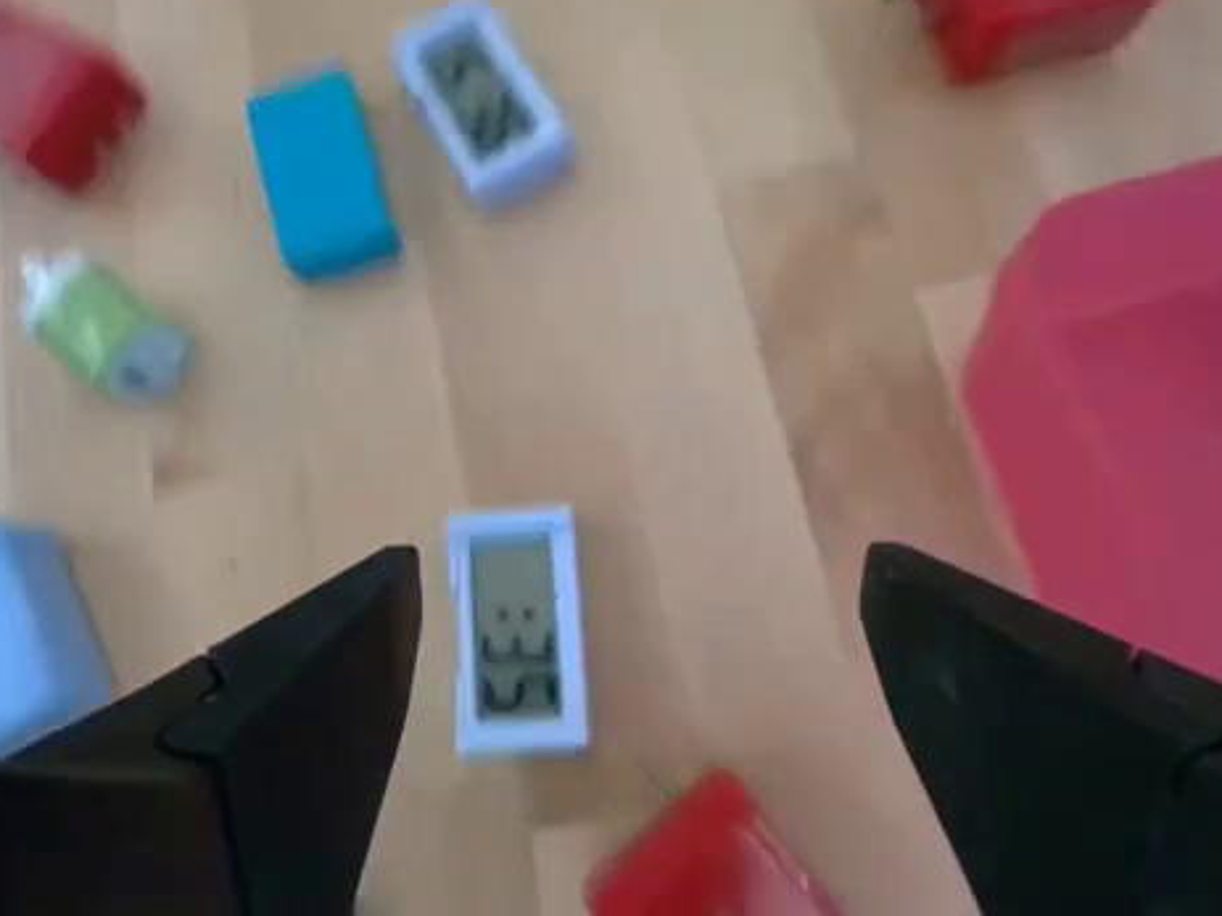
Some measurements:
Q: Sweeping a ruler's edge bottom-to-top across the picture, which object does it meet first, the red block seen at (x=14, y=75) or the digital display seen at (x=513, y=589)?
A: the digital display
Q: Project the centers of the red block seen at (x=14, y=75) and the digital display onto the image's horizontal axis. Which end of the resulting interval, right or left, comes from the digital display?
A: right
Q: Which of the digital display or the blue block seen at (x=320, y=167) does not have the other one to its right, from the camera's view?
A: the digital display
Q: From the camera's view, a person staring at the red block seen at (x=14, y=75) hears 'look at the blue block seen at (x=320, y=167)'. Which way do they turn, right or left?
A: right
